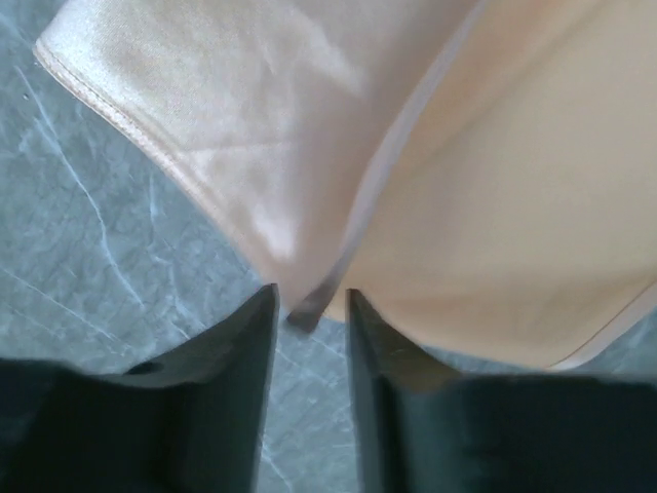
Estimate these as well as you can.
depth at the spot at pixel (x=99, y=289) (cm)	22.9
depth to the spot at pixel (x=18, y=159) (cm)	19.8
depth at the spot at pixel (x=625, y=91) (cm)	17.3
the spot at pixel (x=451, y=147) depth (cm)	18.7
